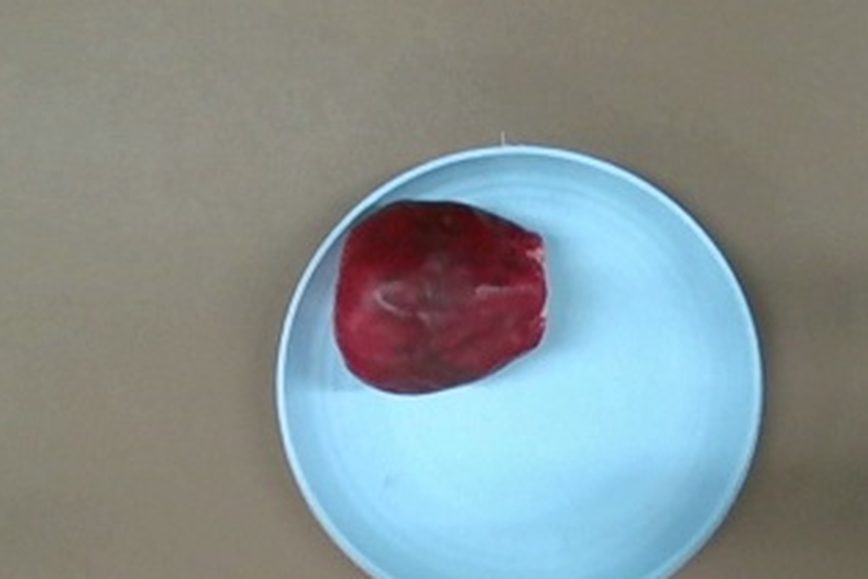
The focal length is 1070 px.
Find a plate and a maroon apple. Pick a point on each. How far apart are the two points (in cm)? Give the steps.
Plate: at (533, 494), depth ≈ 46.4 cm
Maroon apple: at (442, 293), depth ≈ 36.0 cm
Gap in the image plane ≈ 8.4 cm
Depth gap = 46.4 − 36.0 = 10.4 cm
Distance = √(gap in the image plane² + depth gap²) = √(8.4² + 10.4²) = 13.4 cm
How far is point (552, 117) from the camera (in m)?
0.44
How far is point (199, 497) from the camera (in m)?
0.48
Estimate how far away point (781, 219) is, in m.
0.45
